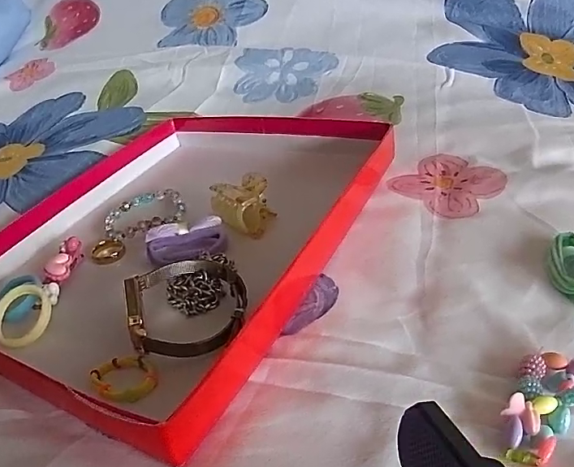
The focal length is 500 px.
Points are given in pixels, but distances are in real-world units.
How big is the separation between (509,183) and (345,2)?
14.06 inches

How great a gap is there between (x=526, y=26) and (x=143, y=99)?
1.531ft

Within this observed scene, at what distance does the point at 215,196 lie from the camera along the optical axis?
1.046 feet

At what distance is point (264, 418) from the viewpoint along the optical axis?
188 millimetres

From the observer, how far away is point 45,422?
0.18 m

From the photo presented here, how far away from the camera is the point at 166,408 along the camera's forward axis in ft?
0.65

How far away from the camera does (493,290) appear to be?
247mm

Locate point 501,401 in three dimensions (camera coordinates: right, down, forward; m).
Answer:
(0.091, 0.066, 0.185)

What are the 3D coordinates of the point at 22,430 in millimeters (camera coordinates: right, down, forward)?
(-108, 83, 176)

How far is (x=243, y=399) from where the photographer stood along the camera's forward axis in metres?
0.20

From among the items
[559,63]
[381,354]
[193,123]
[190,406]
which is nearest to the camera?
[190,406]

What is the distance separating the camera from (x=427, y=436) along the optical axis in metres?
0.10

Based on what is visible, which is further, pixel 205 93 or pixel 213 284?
pixel 205 93

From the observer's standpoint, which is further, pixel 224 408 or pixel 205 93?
pixel 205 93

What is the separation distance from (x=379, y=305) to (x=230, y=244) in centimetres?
10.3

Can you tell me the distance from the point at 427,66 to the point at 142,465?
46.9 cm

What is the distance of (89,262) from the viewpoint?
1.002 feet

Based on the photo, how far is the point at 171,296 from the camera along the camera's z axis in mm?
264

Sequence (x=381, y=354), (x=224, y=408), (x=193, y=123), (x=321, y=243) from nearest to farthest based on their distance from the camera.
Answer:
(x=224, y=408) < (x=381, y=354) < (x=321, y=243) < (x=193, y=123)

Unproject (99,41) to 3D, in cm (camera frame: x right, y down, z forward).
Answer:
(-25.5, -27.7, 63.7)

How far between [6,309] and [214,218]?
13.7 cm

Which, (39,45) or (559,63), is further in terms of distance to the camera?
(39,45)

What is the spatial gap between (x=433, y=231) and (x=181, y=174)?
0.680 feet
